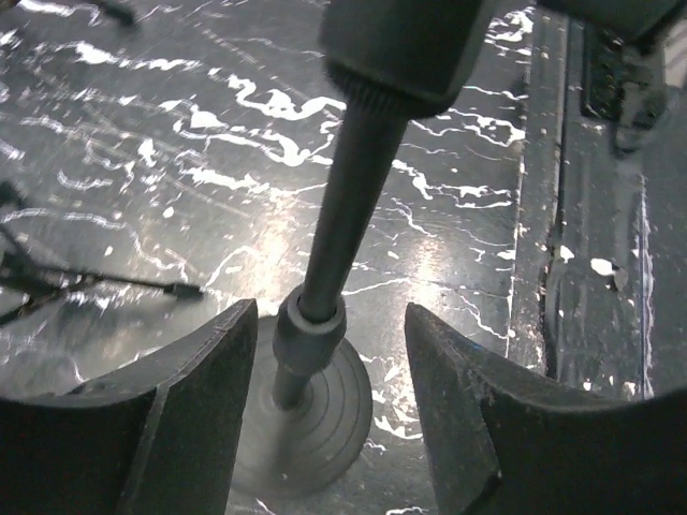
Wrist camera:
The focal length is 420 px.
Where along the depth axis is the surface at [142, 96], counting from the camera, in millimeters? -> 330mm, roughly.
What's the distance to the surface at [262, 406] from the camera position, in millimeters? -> I'd estimate 271mm.
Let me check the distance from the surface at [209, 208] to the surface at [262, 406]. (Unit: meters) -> 0.144m or so.
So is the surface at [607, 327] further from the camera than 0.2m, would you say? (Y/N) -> Y.
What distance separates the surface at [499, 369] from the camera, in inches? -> 3.4in from the camera.
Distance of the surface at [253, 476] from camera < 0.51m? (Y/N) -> Y.
